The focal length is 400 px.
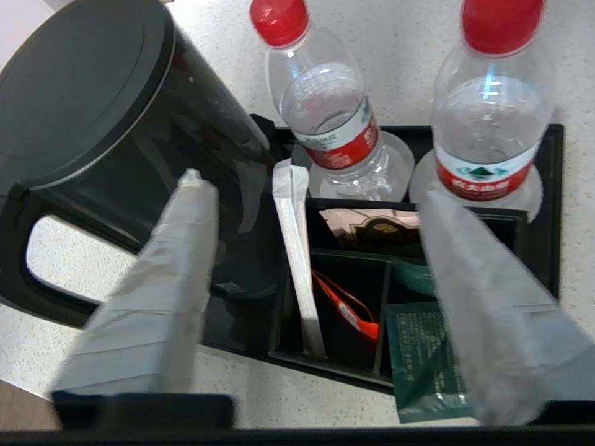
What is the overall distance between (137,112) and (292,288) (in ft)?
0.564

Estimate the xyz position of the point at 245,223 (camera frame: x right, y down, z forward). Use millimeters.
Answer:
(-35, 1, 267)

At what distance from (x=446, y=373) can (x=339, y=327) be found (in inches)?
3.88

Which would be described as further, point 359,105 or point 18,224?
point 359,105

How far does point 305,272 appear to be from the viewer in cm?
27.5

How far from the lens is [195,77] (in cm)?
19.8

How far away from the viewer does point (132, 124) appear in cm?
17.3

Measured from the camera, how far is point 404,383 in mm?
225

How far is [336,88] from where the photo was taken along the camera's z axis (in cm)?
23.3

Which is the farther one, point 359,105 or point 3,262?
point 359,105

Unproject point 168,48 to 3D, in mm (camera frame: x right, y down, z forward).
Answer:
(-58, -79, 178)

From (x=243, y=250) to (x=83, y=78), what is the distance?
0.145 meters

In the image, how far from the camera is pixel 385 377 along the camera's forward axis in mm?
247

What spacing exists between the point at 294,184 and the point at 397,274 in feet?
0.287

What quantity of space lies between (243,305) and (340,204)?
143 millimetres

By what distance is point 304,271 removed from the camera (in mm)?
274

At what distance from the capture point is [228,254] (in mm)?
279

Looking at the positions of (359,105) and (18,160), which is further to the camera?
(359,105)

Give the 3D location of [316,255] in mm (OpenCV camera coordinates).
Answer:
(13, 22, 276)

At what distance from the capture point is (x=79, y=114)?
0.178 metres

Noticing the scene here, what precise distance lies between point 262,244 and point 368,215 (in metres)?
0.084
